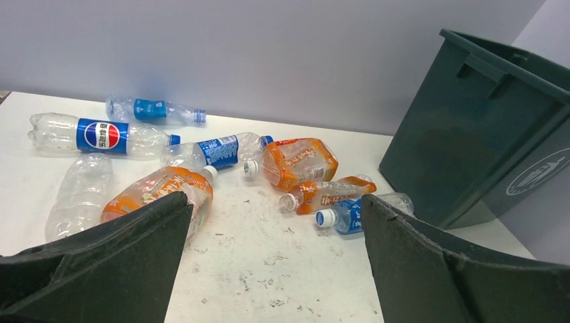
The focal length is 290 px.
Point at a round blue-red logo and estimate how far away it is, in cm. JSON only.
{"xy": [101, 131], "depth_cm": 49.8}
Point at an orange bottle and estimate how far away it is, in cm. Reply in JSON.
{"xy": [313, 195], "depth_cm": 54.1}
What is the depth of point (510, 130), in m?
0.455
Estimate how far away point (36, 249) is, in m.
0.079
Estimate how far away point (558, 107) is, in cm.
40.3
